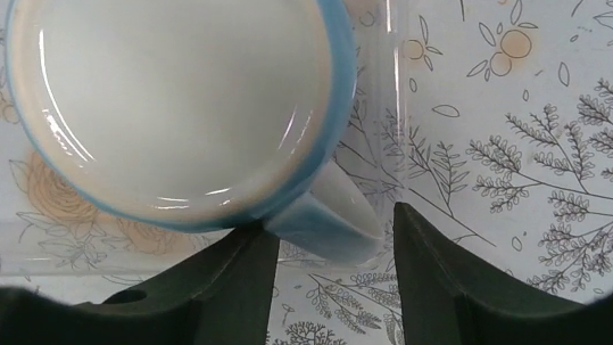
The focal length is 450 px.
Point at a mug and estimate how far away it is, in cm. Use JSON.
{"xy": [181, 66], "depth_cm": 9.9}
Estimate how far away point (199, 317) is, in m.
0.07
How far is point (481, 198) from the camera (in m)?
0.20
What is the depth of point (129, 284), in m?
0.21
